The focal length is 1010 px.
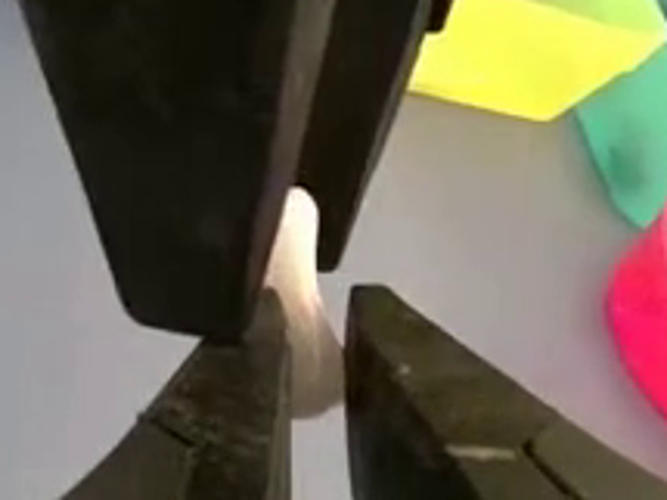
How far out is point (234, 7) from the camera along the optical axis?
0.275 feet

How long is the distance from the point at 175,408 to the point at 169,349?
23.4 centimetres

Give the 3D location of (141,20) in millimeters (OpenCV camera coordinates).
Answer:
(-17, -20, 86)

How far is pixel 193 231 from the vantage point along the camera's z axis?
0.094m

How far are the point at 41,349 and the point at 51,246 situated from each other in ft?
0.121

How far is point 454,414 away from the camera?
0.077m

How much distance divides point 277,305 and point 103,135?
0.025 m

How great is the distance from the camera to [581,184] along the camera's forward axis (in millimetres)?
490

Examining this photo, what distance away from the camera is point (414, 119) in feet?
1.472

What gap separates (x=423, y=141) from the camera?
1.454ft

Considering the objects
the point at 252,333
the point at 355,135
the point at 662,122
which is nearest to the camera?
the point at 252,333

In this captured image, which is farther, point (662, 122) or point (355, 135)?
point (662, 122)

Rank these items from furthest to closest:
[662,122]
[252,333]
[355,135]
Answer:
1. [662,122]
2. [355,135]
3. [252,333]

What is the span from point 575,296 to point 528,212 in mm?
42

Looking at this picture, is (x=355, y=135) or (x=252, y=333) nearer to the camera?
(x=252, y=333)

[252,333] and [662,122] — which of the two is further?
[662,122]

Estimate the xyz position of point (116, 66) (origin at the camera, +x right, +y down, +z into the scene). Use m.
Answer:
(-0.020, -0.016, 0.089)

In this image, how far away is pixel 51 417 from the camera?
0.274 metres

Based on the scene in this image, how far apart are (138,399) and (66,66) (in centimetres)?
21.5

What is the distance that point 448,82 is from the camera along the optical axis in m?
0.458

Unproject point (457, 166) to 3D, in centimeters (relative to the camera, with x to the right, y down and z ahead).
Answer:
(5.2, -3.7, 44.5)

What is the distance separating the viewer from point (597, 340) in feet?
1.401
